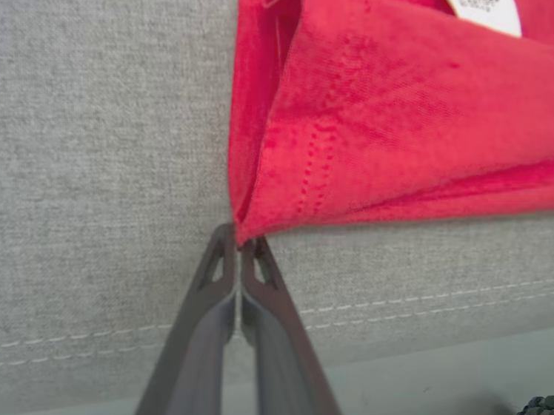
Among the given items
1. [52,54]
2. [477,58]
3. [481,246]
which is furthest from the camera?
[481,246]

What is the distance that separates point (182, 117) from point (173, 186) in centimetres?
2.0

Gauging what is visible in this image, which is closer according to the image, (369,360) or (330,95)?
(330,95)

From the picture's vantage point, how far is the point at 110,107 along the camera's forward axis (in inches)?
3.80

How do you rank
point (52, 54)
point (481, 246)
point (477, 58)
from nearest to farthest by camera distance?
1. point (52, 54)
2. point (477, 58)
3. point (481, 246)

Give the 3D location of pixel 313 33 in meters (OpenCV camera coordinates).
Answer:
(0.008, -0.040, 0.085)

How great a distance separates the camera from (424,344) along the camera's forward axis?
13.8cm

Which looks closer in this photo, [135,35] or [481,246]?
[135,35]

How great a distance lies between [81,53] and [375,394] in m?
0.15

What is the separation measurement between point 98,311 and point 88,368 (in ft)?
0.06

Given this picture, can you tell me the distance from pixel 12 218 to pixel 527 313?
0.18 meters

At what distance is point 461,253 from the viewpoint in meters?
0.13

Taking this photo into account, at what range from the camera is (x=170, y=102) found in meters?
0.10

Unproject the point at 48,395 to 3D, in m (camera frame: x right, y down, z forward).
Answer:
(-0.071, 0.059, 0.101)

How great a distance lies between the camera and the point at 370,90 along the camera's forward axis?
3.94 inches

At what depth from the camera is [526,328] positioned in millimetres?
151

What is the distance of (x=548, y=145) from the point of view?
0.12m

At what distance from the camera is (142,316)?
103mm

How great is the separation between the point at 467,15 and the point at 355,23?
0.189 ft

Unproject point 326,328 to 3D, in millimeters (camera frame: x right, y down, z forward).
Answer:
(17, 40, 123)

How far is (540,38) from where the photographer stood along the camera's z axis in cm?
13.9

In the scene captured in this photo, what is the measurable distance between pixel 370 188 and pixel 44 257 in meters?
0.09
